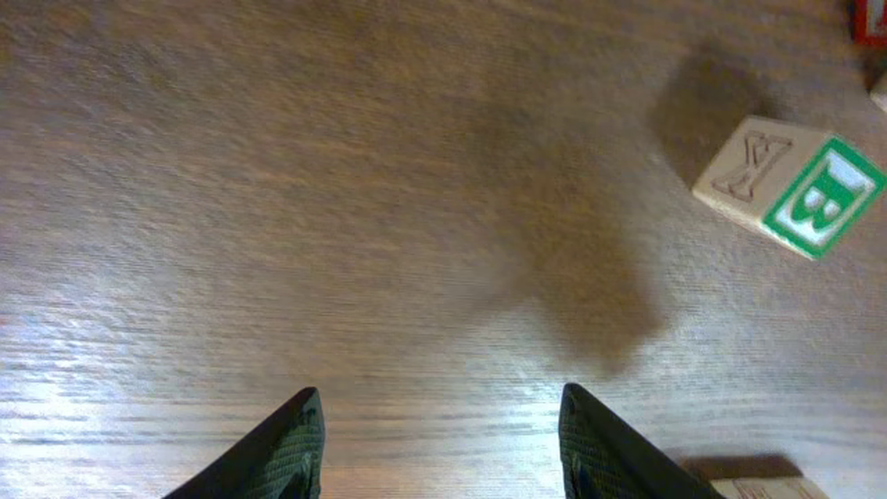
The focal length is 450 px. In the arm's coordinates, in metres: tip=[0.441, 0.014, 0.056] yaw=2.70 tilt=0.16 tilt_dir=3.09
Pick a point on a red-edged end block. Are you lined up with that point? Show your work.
Red-edged end block: pixel (864, 33)
Where the gripper would land: (415, 277)
Error right in the picture ≈ 0.138 m
Error up in the picture ≈ 0.077 m
Picture right, in the arm's axes = (cos(yaw), sin(yaw)) = (cos(2.70), sin(2.70)) = (-0.904, 0.427)
Picture up, in the arm's axes = (-sin(yaw), cos(yaw)) = (-0.427, -0.904)
Move = error right × picture right + error up × picture up = 0.138 × (-0.904, 0.427) + 0.077 × (-0.427, -0.904) = (-0.158, -0.011) m
Goal = tip + move = (0.441, 0.014) + (-0.158, -0.011) = (0.283, 0.003) m
Length of the move = √((-0.158)² + (-0.011)²) = 0.158 m
Lined up (within 0.02 m)? 0.158 ≥ 0.02, so no
